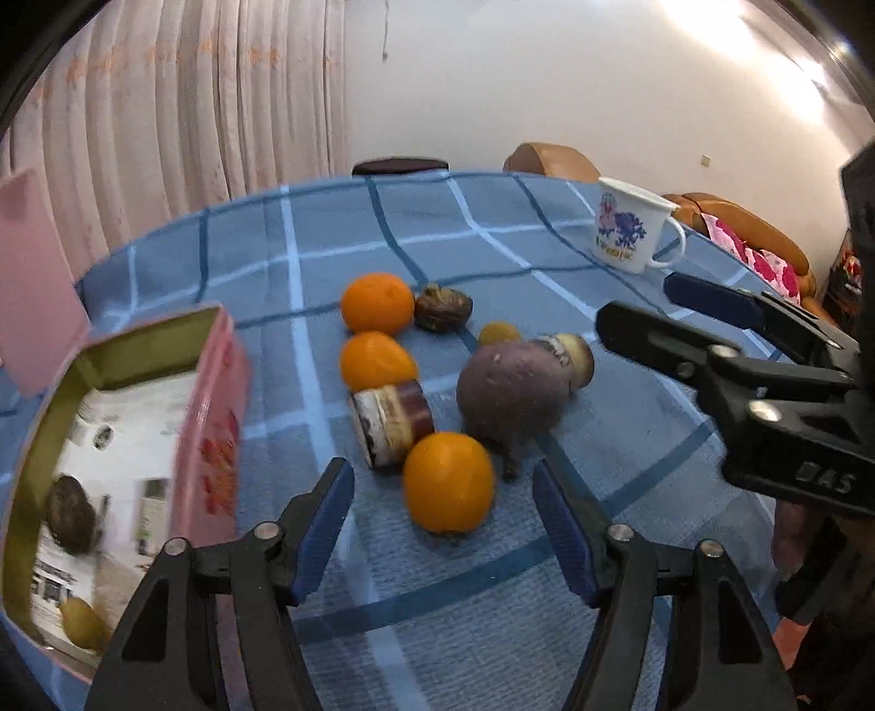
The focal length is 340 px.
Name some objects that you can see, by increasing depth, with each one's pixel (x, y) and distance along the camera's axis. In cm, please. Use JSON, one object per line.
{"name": "orange fruit", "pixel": [449, 478], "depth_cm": 11.3}
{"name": "purple round vegetable", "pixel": [508, 393], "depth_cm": 13.1}
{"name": "small labeled jar", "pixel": [388, 421], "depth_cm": 13.2}
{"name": "orange fruit", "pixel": [368, 360], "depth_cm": 16.0}
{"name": "orange fruit", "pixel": [383, 303], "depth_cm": 19.8}
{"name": "dried brown mushroom", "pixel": [438, 309], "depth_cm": 21.3}
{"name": "white mug", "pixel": [630, 219], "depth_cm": 29.2}
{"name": "dark brown stool", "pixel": [391, 165], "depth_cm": 176.9}

